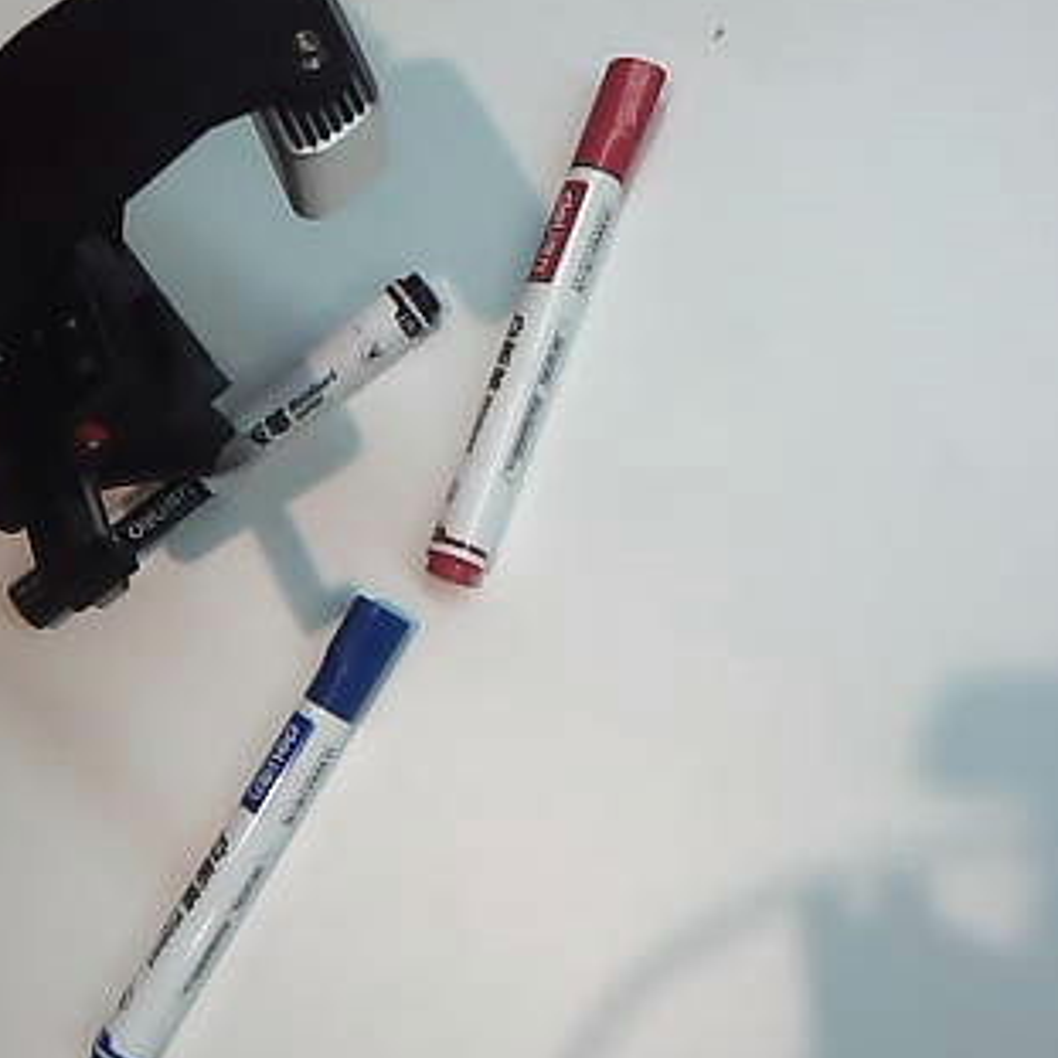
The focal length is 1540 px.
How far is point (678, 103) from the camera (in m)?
0.414
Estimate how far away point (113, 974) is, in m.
0.421
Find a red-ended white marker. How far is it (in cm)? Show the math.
Position in the image: (546, 321)
Endpoints: (452, 579), (639, 60)
Span in the image = √((639 − 452)² + (579 − 60)²) = 552 px
Real span ≈ 14.4 cm
Depth = focal length × real span ÷ span in the image = 1540 × 14.4 ÷ 552 = 40.2 cm
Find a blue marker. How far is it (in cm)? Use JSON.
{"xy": [372, 631], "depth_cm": 40.2}
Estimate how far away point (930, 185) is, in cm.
39.3
